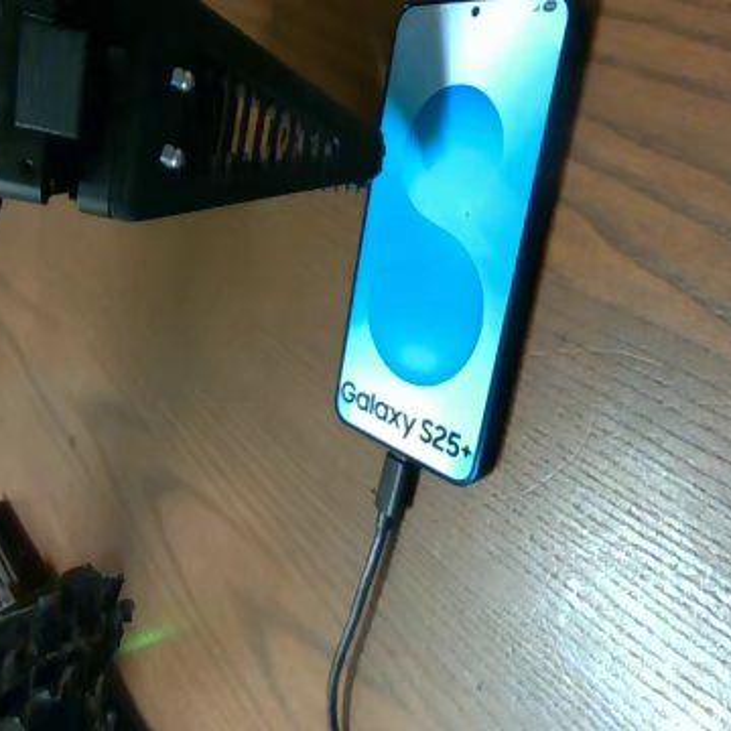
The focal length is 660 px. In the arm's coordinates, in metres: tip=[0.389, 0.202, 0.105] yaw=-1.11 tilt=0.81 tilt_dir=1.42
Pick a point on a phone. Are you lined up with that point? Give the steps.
Phone: at (484, 84)
Where the gripper would land if lowered vertically: (688, 490)
Error right in the picture: about -0.058 m
Error up in the picture: about 0.123 m
Picture right, in the arm's axes = (cos(yaw), sin(yaw)) = (cos(-1.11), sin(-1.11)) = (0.445, -0.896)
Picture up, in the arm's axes = (-sin(yaw), cos(yaw)) = (0.896, 0.445)
Move = error right * picture right + error up * picture up = -0.058 * (0.445, -0.896) + 0.123 * (0.896, 0.445) = (0.084, 0.107) m
Goal = tip + move = (0.389, 0.202) + (0.084, 0.107) = (0.473, 0.309) m
Distance to move = sqrt(0.084^2 + 0.107^2) = 0.136 m
Lined up (within 0.02 m)? 0.136 >= 0.02, so no
